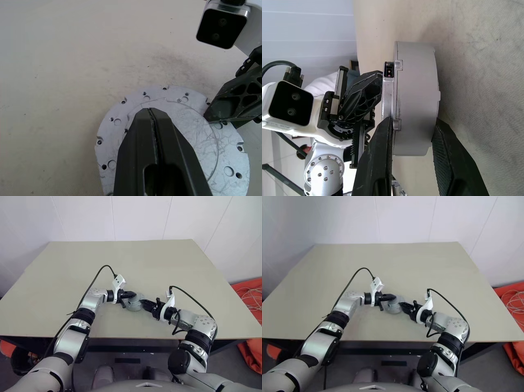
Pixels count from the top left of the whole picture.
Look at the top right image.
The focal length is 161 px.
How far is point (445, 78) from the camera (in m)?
0.12
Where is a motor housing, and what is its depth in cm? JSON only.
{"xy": [415, 98], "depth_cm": 8.4}
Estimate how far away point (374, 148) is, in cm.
6.8
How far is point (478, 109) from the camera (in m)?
0.09
